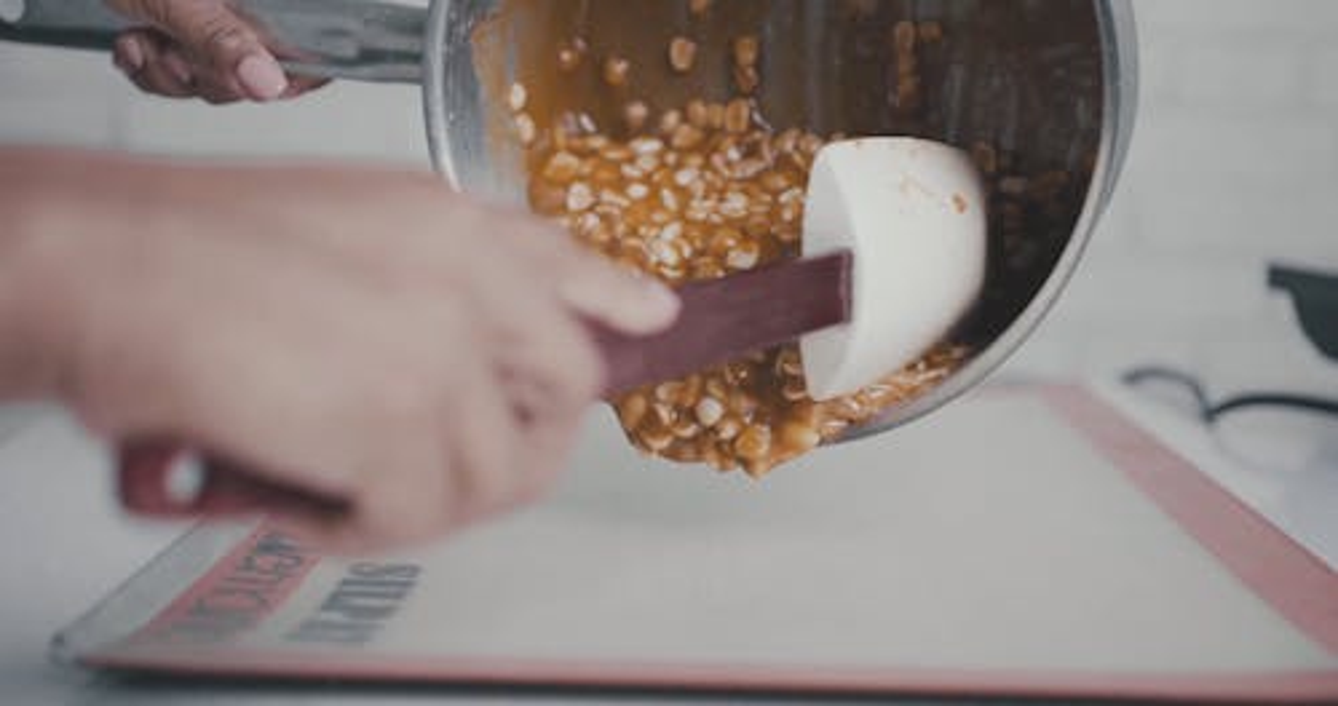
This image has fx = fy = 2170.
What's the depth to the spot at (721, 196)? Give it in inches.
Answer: About 26.4 inches.
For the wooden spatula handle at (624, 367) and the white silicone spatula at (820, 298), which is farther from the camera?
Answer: Probably the white silicone spatula.
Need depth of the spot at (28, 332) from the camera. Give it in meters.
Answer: Estimated at 0.414 meters.
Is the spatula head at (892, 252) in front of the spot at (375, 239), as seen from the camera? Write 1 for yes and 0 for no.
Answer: 0
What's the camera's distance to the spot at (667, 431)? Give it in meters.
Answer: 0.631 meters.
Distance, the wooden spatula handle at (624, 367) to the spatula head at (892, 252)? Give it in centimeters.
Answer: Estimated: 15.6 centimeters.
